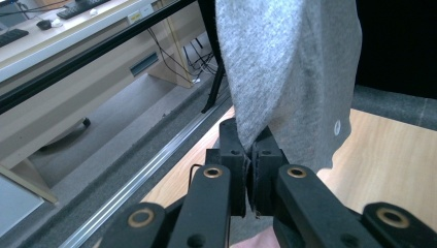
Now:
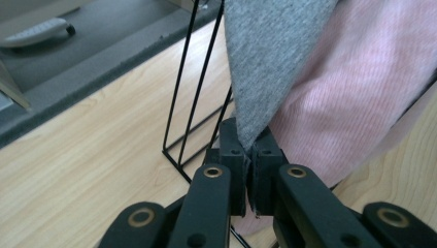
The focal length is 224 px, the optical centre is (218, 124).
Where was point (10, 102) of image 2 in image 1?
[41, 201]
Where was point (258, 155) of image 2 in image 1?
on the gripper
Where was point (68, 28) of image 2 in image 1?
[84, 121]
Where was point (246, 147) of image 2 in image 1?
on the gripper
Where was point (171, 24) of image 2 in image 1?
[171, 101]
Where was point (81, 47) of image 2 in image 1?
[97, 135]
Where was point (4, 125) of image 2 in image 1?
[36, 223]
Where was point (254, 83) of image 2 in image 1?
moved
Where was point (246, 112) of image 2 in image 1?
moved
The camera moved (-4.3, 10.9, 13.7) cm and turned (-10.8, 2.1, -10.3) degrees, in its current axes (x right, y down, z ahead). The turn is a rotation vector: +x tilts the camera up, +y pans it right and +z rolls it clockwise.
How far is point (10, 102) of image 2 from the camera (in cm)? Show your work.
Same point in image 1: (41, 201)
Lens distortion: small
Without the rotation = (41, 201) rotated by (10.8, -2.1, 10.3) degrees = (26, 125)
Parallax in y = 125 - 102 = 23 px
Pixels from centre = 125 - 124 = 1 px
Depth = (focal length · move down - pixels from centre · move ahead) / parallax = (224 · 10.9 - 1 · 13.7) / 23 = (2441.6 - 13.7) / 23 = 2427.9 / 23 = 105.6 cm
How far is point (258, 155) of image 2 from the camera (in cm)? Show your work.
Same point in image 1: it moves with the camera, so can't triangulate
Depth ≈ 8.1 cm
